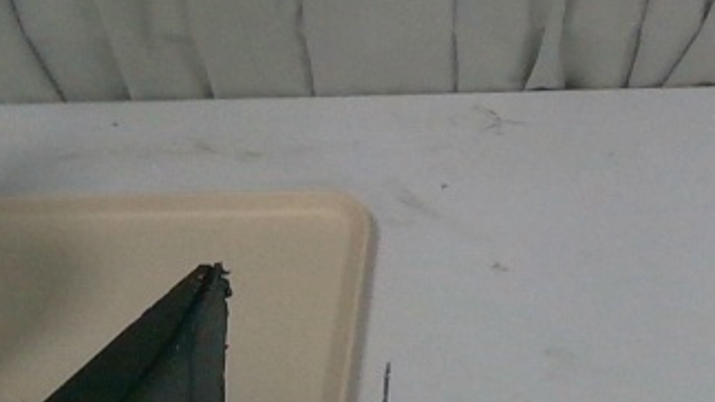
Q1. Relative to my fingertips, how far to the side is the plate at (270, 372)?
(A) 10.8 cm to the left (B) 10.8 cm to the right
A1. (A) 10.8 cm to the left

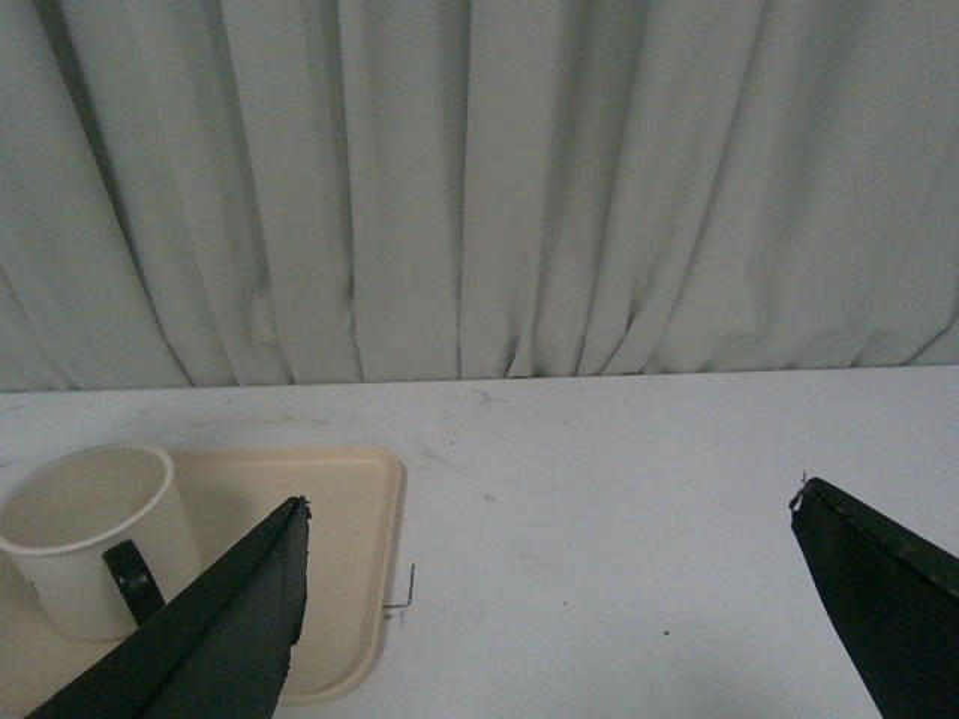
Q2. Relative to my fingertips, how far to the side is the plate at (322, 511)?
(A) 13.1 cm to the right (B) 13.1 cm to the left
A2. (B) 13.1 cm to the left

